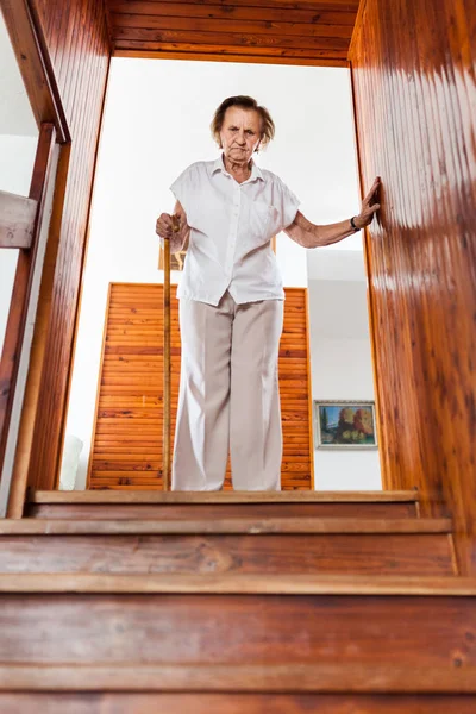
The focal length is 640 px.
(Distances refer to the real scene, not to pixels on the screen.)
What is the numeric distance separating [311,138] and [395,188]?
10.3ft

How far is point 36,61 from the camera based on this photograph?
5.95 ft

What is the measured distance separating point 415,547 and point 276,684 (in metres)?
0.64

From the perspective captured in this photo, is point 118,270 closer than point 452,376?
No

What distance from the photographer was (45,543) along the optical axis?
1.39m

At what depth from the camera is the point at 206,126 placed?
5.02m

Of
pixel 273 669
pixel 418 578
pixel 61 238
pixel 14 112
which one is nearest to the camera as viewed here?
pixel 273 669

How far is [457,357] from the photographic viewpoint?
1470 millimetres

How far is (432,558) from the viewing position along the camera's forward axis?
1422 mm

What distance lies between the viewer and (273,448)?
226 cm

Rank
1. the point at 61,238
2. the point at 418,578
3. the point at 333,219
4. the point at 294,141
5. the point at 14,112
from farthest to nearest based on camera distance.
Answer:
the point at 333,219 > the point at 294,141 > the point at 14,112 > the point at 61,238 > the point at 418,578

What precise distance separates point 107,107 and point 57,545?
4.10 meters

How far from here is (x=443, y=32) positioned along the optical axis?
5.43 ft

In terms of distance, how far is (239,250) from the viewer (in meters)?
2.32

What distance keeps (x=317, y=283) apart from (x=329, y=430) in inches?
71.5

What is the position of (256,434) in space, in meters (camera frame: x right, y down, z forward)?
(0.06, 0.27, 2.23)

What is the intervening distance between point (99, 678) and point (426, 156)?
1.50 metres

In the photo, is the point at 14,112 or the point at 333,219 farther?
the point at 333,219

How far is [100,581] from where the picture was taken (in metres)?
1.06

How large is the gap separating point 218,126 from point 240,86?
2328 mm

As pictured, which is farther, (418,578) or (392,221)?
(392,221)

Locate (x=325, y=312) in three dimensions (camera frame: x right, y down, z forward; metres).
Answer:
(1.08, -0.55, 7.87)

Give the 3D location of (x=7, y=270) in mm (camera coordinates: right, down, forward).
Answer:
(-776, -291, 2145)
